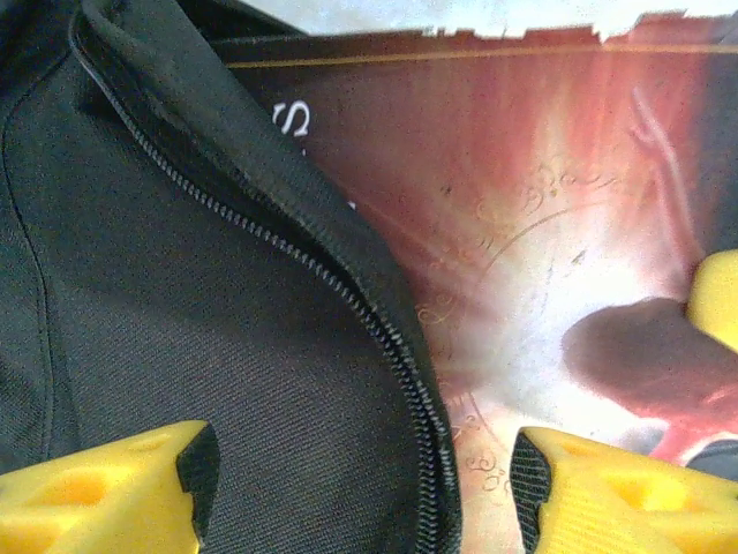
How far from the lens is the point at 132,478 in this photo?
69mm

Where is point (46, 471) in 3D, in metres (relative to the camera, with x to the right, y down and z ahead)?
(-0.049, 0.030, 0.070)

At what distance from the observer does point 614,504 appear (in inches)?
2.43

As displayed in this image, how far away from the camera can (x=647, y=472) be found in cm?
7.1

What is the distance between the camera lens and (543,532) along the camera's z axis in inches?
3.12

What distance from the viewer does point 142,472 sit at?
7.0cm

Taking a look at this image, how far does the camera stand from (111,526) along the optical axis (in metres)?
0.06

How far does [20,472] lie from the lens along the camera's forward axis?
70 mm

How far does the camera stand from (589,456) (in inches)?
2.99

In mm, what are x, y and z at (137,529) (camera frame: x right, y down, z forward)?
(-32, 35, 63)

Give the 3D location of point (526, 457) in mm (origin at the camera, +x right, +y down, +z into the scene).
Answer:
(32, 34, 87)

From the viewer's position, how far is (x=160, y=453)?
76mm
